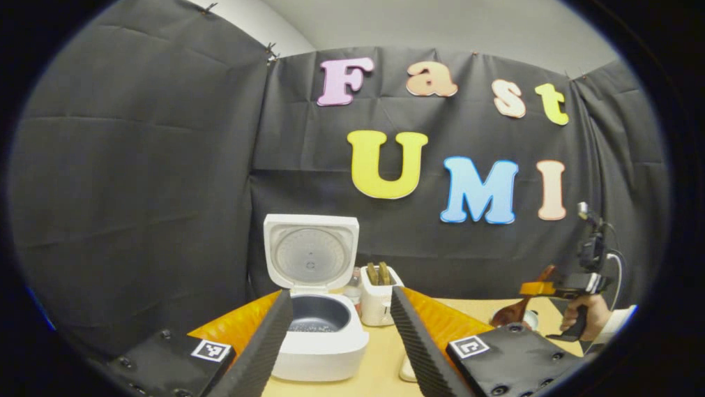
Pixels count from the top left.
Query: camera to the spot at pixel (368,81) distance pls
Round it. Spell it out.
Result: one hundred four centimetres
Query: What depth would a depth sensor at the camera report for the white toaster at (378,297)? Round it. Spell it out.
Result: sixty-five centimetres
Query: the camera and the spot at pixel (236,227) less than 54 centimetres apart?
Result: no
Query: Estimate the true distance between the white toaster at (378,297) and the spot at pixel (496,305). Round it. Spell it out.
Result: fifty-nine centimetres
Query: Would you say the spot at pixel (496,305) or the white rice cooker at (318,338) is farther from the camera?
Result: the spot at pixel (496,305)
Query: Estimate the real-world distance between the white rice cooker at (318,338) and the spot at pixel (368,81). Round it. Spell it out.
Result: one hundred twenty-four centimetres
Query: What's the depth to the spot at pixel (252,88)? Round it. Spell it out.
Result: one hundred seven centimetres
